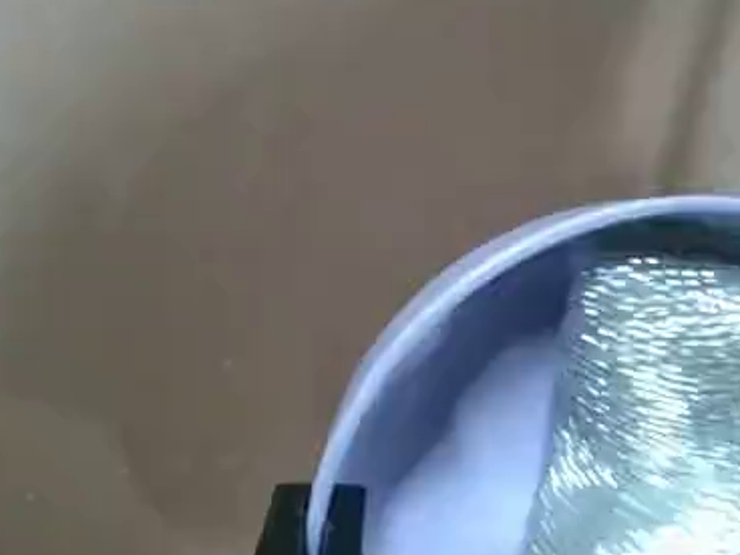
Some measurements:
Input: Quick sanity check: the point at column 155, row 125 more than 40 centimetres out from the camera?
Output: no
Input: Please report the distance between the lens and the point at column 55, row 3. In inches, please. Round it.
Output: 6 inches
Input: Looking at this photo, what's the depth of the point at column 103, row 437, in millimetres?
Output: 189 millimetres
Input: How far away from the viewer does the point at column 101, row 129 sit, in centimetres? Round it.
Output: 17 centimetres
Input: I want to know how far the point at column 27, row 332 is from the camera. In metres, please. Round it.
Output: 0.18 metres
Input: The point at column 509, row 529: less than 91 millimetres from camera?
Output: no
